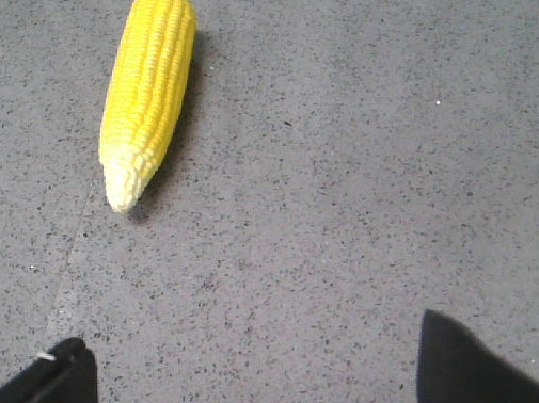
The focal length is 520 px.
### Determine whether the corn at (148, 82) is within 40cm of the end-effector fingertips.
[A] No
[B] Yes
B

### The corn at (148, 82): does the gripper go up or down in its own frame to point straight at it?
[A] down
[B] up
B

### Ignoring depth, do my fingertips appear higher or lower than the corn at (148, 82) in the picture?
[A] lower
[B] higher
A

